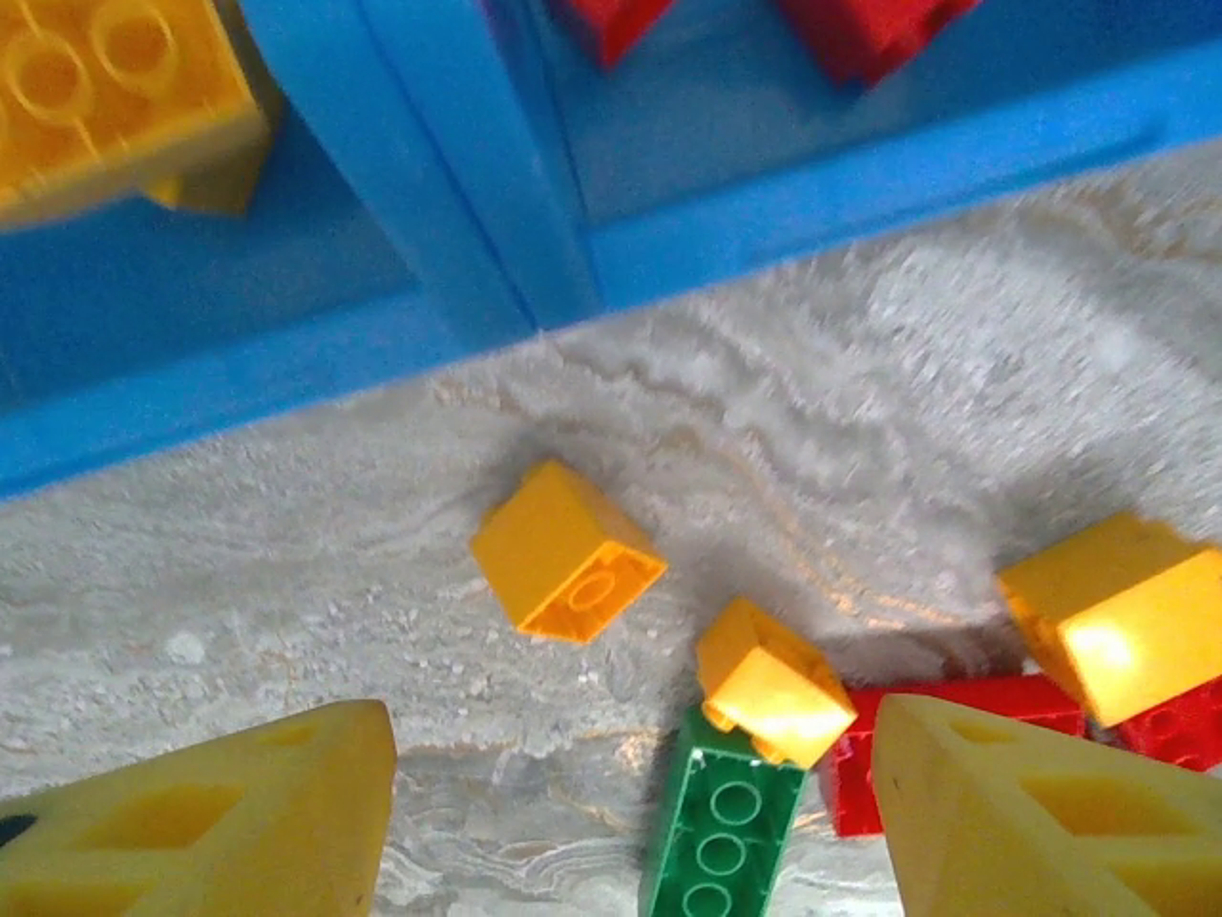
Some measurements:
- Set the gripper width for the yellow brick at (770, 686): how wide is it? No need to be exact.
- Around 4 centimetres
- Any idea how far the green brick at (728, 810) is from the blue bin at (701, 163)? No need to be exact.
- Around 16 centimetres
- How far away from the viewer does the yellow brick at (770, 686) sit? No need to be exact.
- Around 18 centimetres
